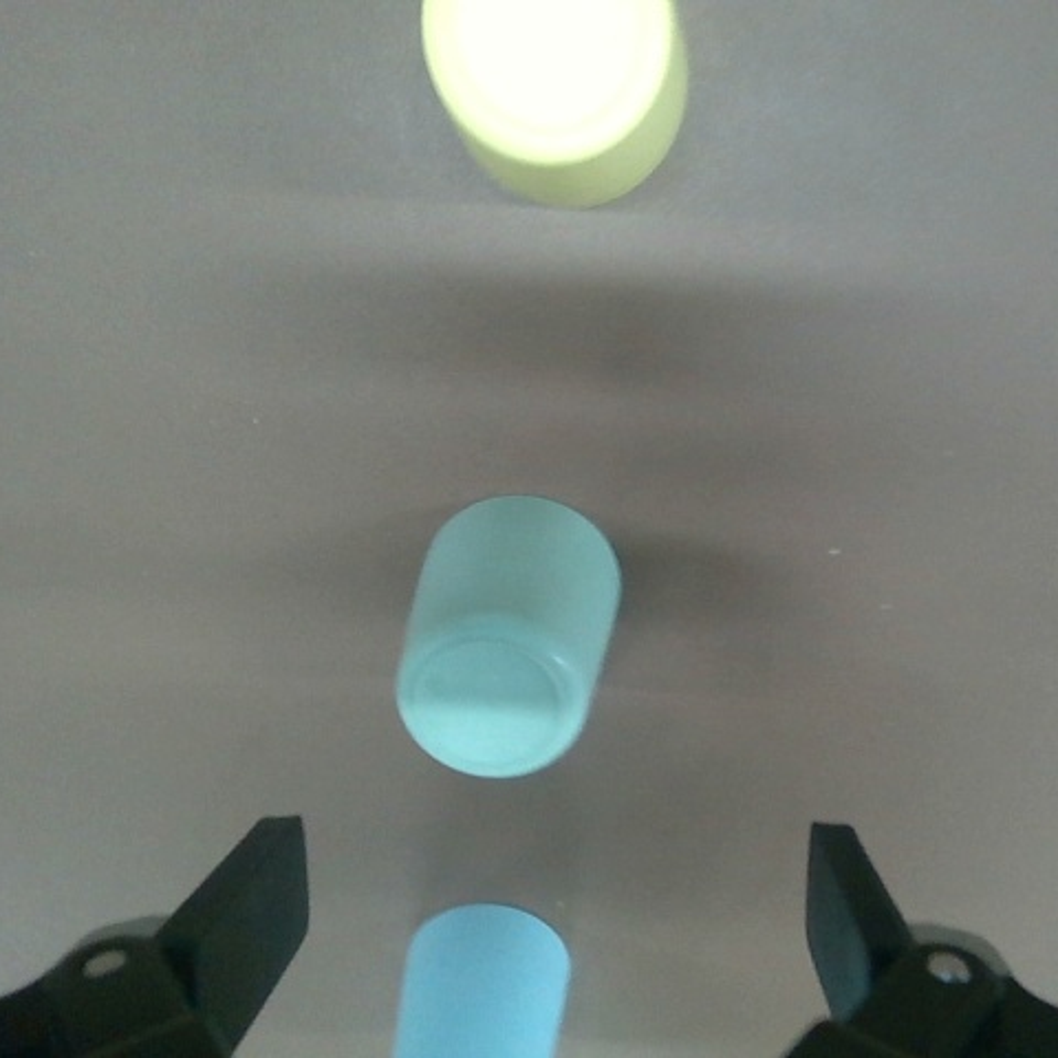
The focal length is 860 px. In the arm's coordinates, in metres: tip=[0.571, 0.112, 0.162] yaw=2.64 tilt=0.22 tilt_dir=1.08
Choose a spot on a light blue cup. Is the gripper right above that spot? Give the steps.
Light blue cup: pixel (521, 578)
Going straight down, the gripper lands at: (583, 601)
Offset right in the image ~ -0.020 m
Offset up in the image ~ 0.009 m
Image right, in the arm's axes = (cos(yaw), sin(yaw)) = (cos(2.64), sin(2.64)) = (-0.877, 0.481)
Image up, in the arm's axes = (-sin(yaw), cos(yaw)) = (-0.481, -0.877)
Move = offset right * image right + offset up * image up = -0.020 * (-0.877, 0.481) + 0.009 * (-0.481, -0.877) = (0.013, -0.018) m
New position = tip + move = (0.571, 0.112) + (0.013, -0.018) = (0.584, 0.094) m
Distance to move = sqrt(0.013**2 + (-0.018)**2) = 0.022 m
Lined up (within 0.02 m)? 0.022 >= 0.02, so no
